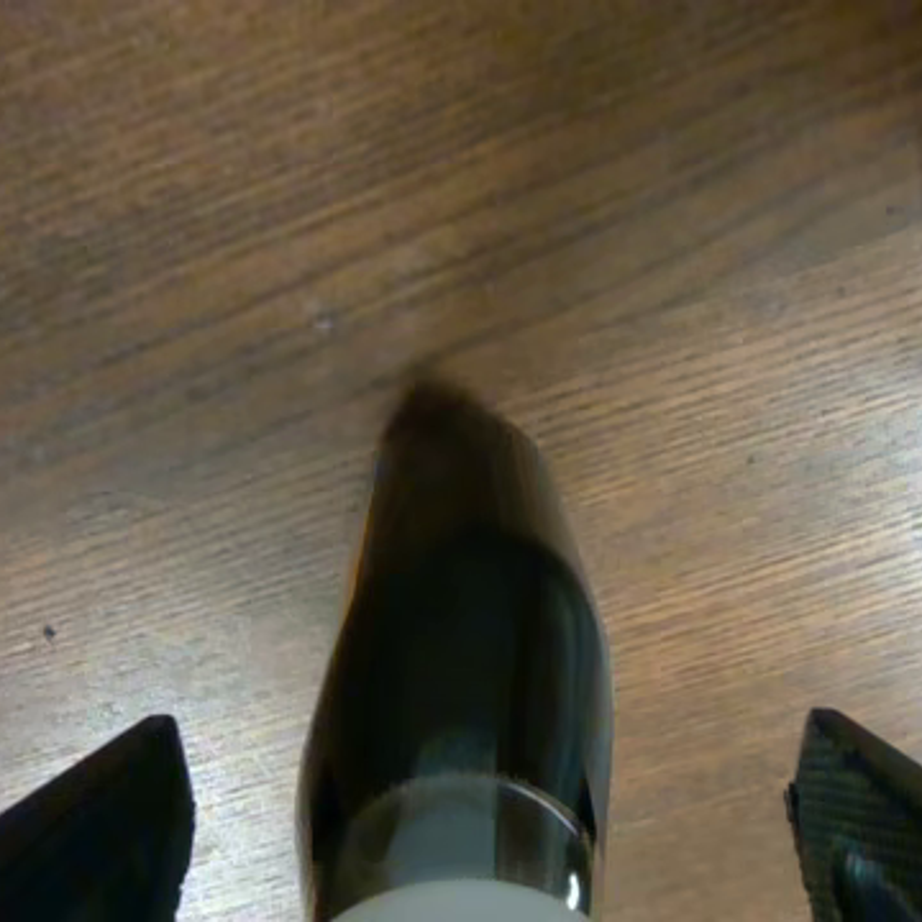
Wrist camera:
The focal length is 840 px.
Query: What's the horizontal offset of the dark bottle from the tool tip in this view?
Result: Left by 0.003m
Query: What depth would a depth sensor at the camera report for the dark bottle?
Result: 0.072m
